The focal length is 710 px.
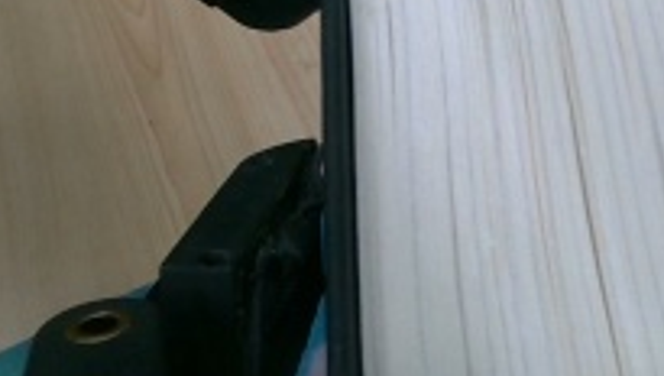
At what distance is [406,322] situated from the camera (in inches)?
2.54

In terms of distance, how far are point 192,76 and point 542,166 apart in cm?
31.2

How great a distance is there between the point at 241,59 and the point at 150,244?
0.101 meters

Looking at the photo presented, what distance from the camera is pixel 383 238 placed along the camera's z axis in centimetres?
6.8

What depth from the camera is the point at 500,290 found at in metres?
0.064

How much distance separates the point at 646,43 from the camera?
2.79 inches

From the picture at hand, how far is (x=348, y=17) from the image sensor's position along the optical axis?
0.259 ft

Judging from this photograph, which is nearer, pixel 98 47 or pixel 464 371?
pixel 464 371

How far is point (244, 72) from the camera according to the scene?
14.16 inches

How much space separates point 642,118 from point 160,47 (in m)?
0.332

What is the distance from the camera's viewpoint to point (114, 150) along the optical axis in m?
0.351

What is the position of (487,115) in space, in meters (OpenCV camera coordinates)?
(0.016, -0.007, 0.071)

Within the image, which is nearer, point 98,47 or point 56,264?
point 56,264

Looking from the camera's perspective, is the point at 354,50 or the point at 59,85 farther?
the point at 59,85

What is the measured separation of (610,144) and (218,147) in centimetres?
28.9

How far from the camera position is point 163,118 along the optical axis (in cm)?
35.5

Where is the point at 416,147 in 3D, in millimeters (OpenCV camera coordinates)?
(9, -4, 71)
